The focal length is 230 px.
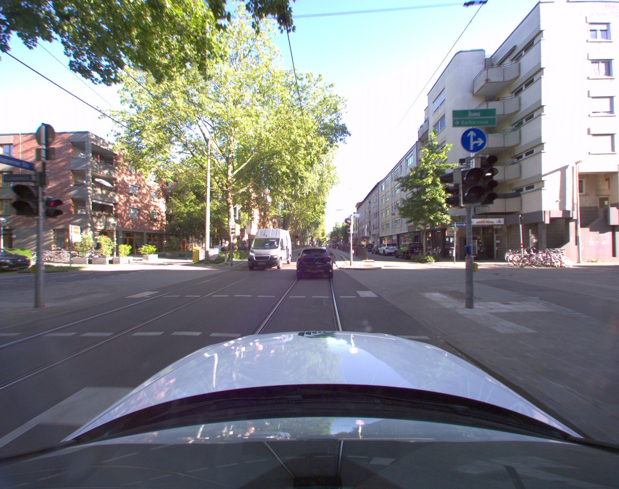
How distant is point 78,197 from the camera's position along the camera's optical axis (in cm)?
2507

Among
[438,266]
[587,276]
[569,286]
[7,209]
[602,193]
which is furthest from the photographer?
[7,209]

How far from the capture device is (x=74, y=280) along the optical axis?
433 inches

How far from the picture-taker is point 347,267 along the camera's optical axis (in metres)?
14.1

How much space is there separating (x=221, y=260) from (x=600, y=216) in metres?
29.2

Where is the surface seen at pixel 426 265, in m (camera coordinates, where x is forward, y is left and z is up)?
(15.40, -7.51, -1.50)

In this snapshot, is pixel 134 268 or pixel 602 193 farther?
pixel 602 193

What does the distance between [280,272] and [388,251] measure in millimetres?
19746

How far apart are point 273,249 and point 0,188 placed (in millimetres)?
34361

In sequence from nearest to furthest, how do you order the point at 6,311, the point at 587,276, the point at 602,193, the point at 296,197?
the point at 6,311 → the point at 587,276 → the point at 602,193 → the point at 296,197

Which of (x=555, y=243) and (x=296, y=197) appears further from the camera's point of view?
(x=296, y=197)

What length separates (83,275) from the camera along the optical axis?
12.5 m

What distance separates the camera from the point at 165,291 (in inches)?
312

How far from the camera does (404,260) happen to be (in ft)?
71.3

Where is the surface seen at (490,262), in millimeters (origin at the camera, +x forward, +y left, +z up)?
(17416, -13303, -1414)

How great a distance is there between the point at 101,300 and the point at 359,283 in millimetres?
8308

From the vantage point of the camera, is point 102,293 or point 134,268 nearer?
point 102,293

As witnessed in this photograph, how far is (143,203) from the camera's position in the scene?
32829 millimetres

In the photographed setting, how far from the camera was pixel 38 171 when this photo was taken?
6.02 metres

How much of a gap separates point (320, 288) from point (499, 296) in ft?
17.1

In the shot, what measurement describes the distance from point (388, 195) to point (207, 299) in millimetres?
44259

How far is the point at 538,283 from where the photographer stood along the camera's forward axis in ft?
27.8

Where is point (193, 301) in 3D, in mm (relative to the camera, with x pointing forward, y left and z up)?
(6412, 3334, -1604)
